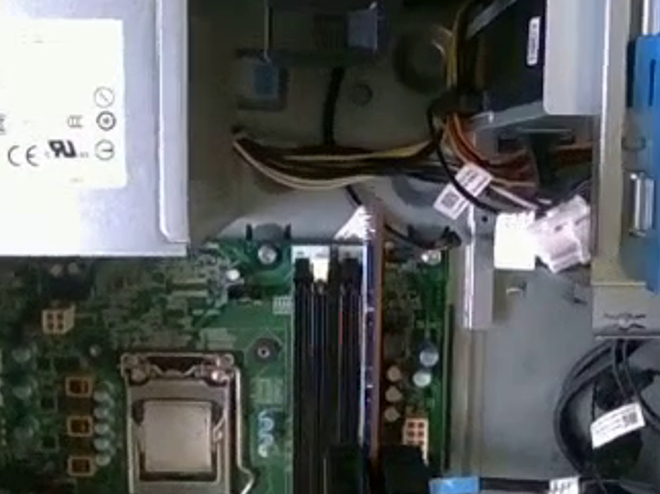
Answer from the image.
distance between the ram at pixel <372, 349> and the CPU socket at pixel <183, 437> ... 94 mm
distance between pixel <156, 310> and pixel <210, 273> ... 29 mm
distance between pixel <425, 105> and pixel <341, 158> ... 46 mm
